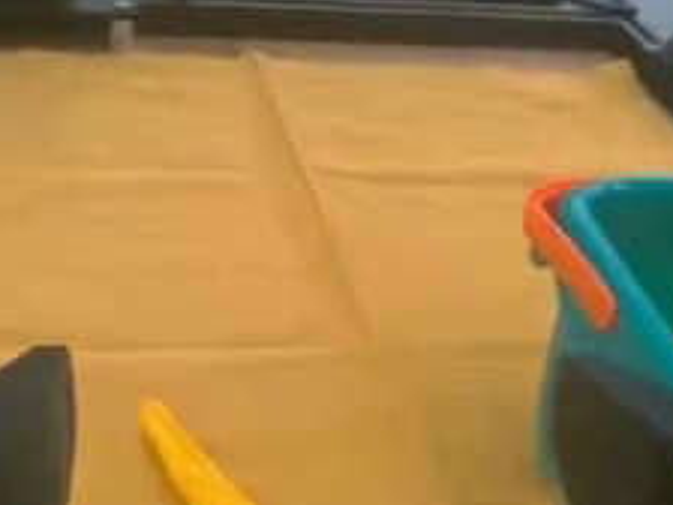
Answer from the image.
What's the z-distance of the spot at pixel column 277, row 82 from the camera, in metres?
Along the camera's viewing axis, the spot at pixel column 277, row 82 is 0.515 m out.
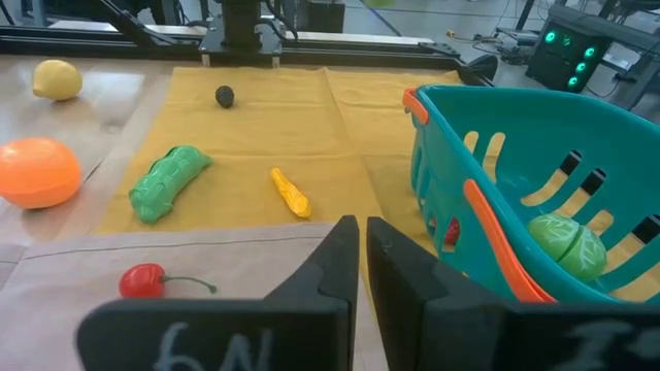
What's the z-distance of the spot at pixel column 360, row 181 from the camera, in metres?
Along the camera's viewing axis, the spot at pixel column 360, row 181 is 0.318 m out.
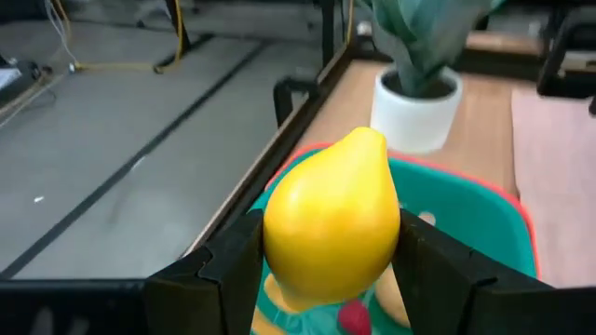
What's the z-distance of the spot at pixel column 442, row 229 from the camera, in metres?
Along the camera's viewing axis, the spot at pixel column 442, row 229 is 0.243 m out.
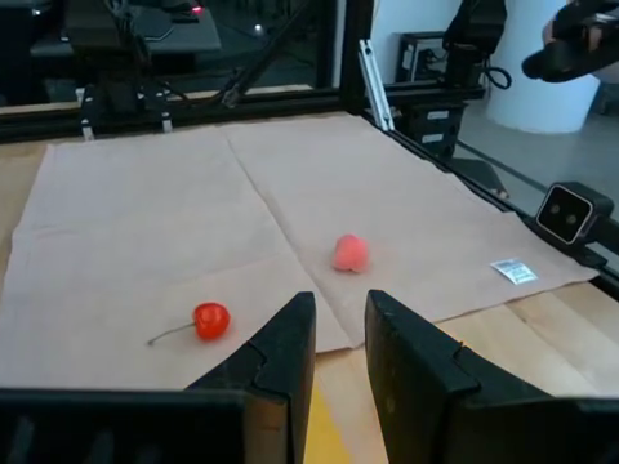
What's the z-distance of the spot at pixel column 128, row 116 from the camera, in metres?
Along the camera's viewing axis, the spot at pixel column 128, row 116 is 0.587 m out.
